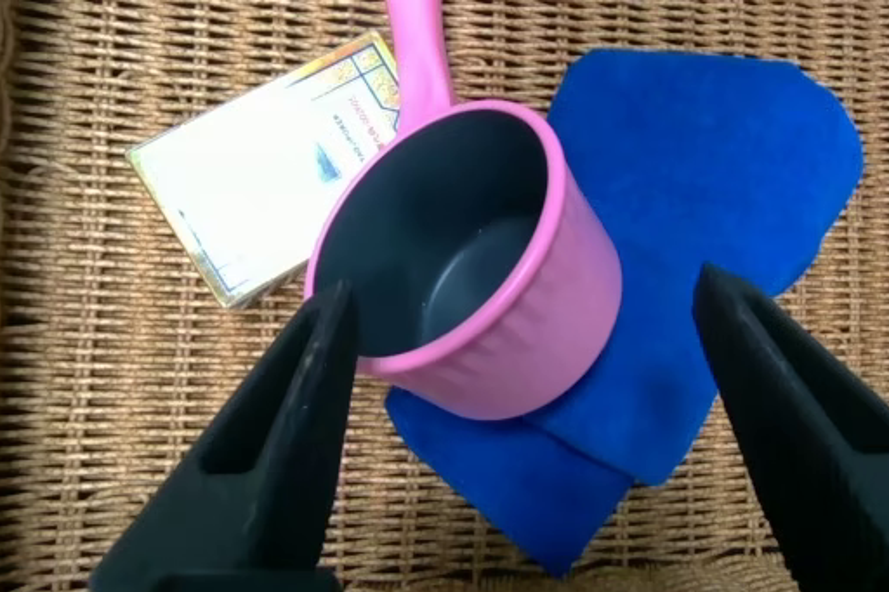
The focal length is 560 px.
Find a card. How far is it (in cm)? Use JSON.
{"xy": [257, 176], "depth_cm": 19.5}
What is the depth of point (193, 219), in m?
0.19
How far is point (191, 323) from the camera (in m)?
0.20
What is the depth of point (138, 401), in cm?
19.8
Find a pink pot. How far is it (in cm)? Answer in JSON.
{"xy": [474, 259], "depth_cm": 18.1}
